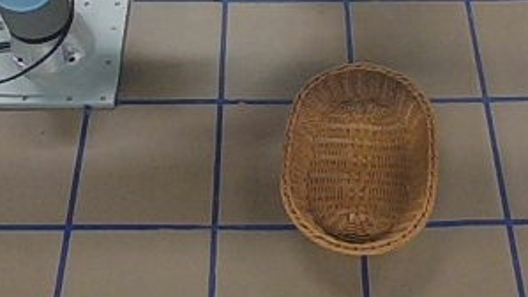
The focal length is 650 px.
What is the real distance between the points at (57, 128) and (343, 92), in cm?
51.1
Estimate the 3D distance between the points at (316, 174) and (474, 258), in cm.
28.5
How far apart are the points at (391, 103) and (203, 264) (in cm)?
42.6
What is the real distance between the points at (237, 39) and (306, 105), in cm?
22.9
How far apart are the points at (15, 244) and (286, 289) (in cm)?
44.4
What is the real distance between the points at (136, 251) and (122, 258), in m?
0.02
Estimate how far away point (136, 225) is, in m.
1.07
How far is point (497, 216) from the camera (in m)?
1.07
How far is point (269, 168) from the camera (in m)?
1.11
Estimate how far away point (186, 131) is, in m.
1.15
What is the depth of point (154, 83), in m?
1.20
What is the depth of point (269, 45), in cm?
124.6
